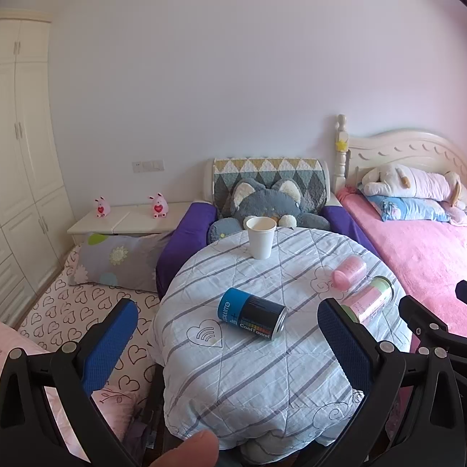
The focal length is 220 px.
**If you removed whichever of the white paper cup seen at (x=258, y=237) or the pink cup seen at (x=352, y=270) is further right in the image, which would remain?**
the white paper cup

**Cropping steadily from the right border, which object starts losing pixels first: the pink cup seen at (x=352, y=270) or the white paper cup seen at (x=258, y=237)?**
the pink cup

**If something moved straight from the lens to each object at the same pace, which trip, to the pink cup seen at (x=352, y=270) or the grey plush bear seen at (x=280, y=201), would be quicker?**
the pink cup

